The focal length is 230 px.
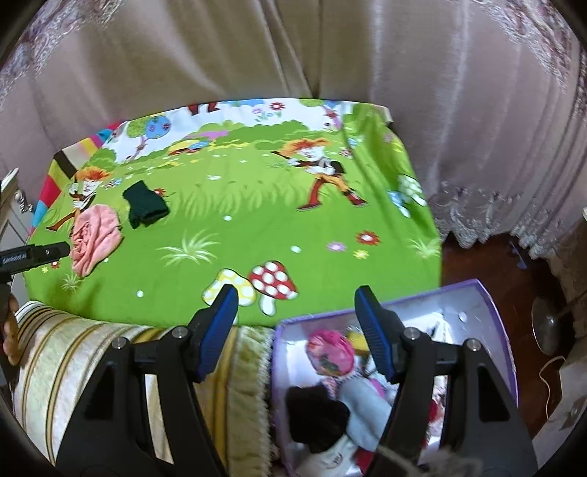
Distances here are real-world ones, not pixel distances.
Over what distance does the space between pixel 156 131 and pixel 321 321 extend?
0.73 m

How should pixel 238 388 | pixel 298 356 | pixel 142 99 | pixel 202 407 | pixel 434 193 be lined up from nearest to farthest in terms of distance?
pixel 202 407, pixel 238 388, pixel 298 356, pixel 142 99, pixel 434 193

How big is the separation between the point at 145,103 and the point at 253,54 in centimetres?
37.8

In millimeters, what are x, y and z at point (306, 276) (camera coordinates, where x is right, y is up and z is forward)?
(12, -60, 277)

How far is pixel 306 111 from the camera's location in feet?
2.00

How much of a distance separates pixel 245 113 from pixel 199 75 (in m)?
0.19

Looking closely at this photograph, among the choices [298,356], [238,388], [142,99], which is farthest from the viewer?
[142,99]

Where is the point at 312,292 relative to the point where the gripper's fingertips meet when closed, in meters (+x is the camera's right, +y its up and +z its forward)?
(0.018, -0.039, 0.132)

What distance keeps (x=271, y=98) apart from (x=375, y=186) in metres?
0.46

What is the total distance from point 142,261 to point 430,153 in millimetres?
823

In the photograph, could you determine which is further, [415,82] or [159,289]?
[415,82]

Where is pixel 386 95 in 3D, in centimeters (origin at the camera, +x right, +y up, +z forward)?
(26.0, 38.4, 53.2)

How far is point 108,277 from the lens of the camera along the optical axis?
0.837ft

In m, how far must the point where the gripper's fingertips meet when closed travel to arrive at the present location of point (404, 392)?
0.09

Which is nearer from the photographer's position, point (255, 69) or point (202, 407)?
point (202, 407)

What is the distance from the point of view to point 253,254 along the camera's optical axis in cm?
29.8

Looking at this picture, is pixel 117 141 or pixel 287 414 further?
pixel 117 141

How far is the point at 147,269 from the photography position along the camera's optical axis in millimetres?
273

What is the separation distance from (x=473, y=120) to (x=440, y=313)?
1.984ft

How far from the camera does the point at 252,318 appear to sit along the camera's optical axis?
0.24 metres

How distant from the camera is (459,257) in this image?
1010mm

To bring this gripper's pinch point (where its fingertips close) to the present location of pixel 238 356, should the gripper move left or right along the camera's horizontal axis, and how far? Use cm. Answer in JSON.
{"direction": "left", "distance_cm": 5.5}

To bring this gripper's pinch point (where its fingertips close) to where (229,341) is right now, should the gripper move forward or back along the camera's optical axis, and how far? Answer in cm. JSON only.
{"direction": "forward", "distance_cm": 6.7}

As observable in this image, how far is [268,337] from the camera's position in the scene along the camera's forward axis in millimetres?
231

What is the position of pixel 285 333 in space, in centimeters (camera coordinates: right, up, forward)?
(-1.2, -11.8, 23.6)

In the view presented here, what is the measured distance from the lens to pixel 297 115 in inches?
23.81

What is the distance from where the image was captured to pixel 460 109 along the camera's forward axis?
0.48 m
